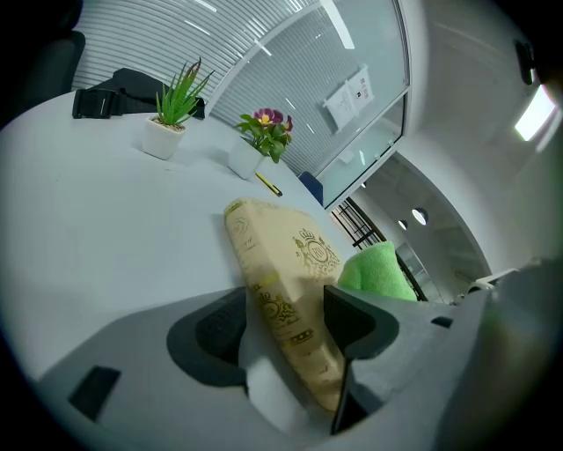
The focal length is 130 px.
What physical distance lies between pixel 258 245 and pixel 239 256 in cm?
2.5

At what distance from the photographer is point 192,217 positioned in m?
0.122

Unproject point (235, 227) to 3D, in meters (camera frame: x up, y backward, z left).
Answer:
(-0.005, -0.124, 0.046)

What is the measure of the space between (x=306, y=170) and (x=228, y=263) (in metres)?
1.218

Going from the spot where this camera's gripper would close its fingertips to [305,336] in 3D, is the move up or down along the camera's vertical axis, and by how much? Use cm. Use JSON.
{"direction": "down", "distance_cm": 2.5}

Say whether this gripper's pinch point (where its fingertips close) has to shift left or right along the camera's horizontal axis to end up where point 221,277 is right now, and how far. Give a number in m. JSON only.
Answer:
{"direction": "left", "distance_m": 0.061}

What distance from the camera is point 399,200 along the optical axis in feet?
9.324

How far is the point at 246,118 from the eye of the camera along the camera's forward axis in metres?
0.208

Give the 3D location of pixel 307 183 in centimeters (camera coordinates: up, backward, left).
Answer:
(30.9, -101.2, -19.5)

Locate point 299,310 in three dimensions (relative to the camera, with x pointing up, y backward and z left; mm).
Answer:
(-62, -83, -12)

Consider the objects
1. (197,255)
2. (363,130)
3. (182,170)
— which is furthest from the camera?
(363,130)

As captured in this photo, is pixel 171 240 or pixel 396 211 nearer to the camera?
pixel 171 240

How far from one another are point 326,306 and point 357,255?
47 mm

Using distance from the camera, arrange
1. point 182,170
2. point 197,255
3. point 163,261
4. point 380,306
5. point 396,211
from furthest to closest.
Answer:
point 396,211
point 182,170
point 197,255
point 163,261
point 380,306

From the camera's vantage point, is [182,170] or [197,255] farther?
[182,170]

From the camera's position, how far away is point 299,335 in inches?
2.97

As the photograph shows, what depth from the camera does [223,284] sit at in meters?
0.100

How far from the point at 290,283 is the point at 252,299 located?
42 millimetres

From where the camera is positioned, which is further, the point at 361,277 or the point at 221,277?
the point at 221,277

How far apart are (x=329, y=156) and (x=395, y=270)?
4.405 feet

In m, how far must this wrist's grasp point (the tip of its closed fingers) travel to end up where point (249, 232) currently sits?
0.059

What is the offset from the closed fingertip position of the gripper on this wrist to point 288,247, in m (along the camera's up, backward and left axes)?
(0.029, -0.015, 0.002)

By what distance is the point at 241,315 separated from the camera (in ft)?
0.243

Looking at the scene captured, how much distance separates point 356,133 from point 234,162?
136.2 cm

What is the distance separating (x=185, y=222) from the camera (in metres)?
0.112

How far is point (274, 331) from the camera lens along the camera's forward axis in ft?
0.281

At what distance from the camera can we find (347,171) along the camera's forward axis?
1.859 metres
